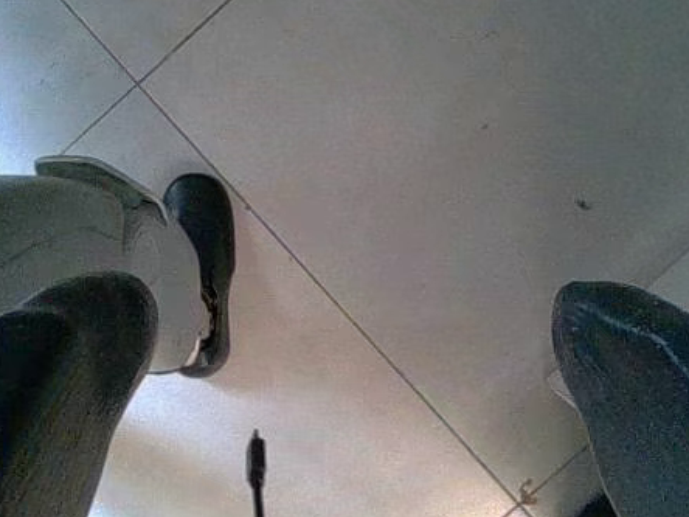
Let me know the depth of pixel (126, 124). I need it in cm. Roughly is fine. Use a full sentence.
Seen from the camera, pixel (126, 124) lies at a depth of 59 centimetres.
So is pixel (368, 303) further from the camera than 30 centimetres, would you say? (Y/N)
Y.
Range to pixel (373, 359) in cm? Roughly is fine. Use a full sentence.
Pixel (373, 359) appears at a camera distance of 64 centimetres.
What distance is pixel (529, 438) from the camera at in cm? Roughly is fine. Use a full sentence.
Pixel (529, 438) is at a depth of 67 centimetres.
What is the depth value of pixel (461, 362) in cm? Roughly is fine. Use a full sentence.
Seen from the camera, pixel (461, 362) lies at a depth of 65 centimetres.
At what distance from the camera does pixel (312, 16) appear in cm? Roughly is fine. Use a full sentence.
In this image, the depth of pixel (312, 16) is roughly 59 centimetres.
